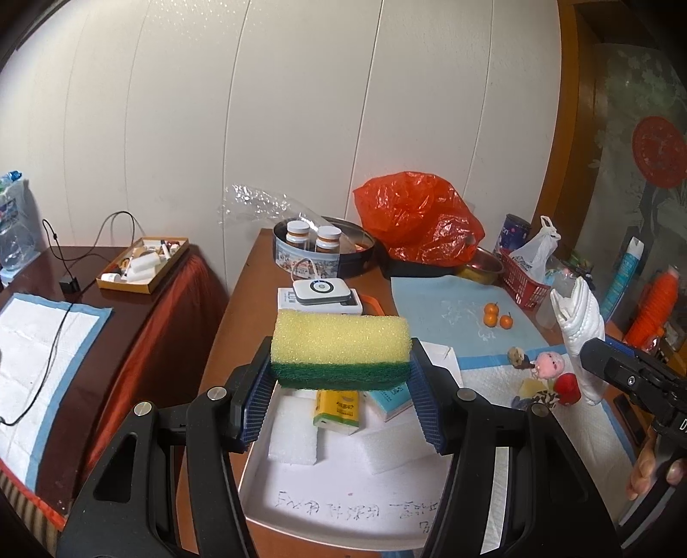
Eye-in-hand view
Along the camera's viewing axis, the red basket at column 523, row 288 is 61.0 centimetres out.
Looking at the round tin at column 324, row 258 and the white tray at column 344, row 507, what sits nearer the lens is the white tray.
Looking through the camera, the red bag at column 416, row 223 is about 59.2 centimetres away.
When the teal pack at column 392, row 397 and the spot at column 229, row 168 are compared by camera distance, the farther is the spot at column 229, row 168.
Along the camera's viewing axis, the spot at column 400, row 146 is 71.5 centimetres out.
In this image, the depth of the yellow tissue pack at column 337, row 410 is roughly 28.5 centimetres.
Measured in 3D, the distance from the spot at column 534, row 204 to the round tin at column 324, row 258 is 91.6 centimetres.
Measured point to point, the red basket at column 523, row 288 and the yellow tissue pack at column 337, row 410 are 62.3 centimetres apart.
